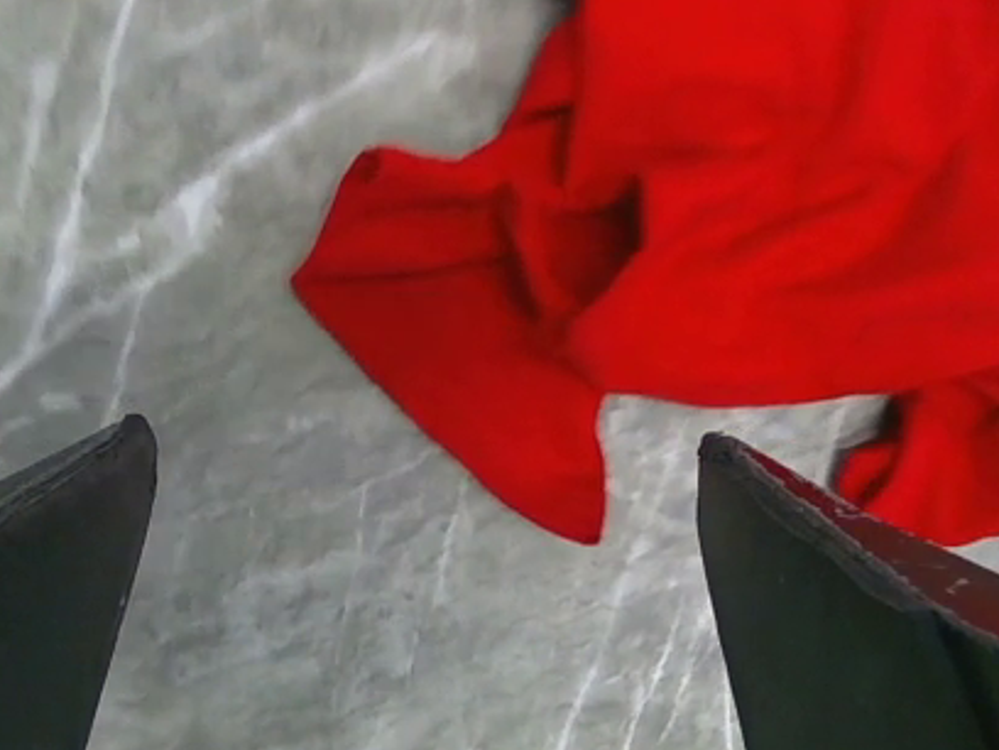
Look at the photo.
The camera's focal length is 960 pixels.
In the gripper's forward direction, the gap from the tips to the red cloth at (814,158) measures 16.8 centimetres.
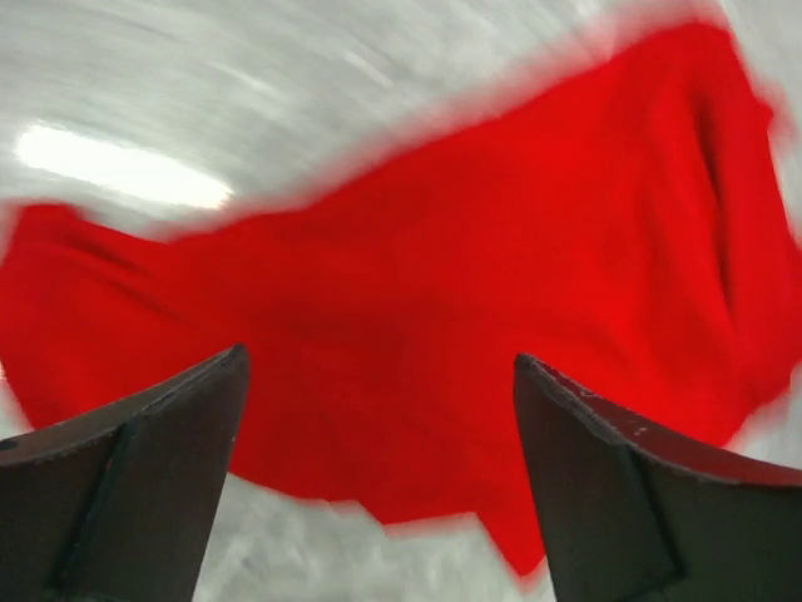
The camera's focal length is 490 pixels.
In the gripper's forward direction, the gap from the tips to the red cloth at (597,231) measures 16.9 centimetres.
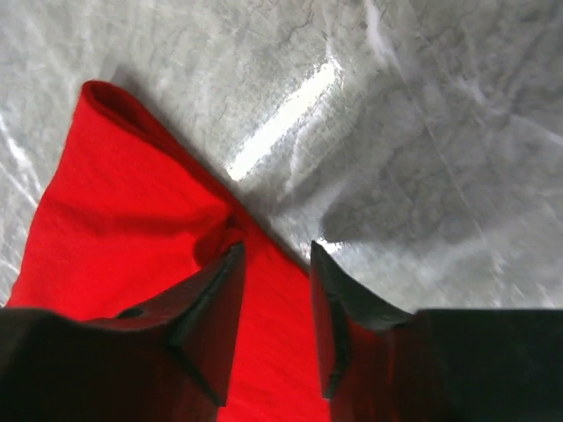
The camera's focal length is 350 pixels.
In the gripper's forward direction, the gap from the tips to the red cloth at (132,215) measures 3.3 centimetres.
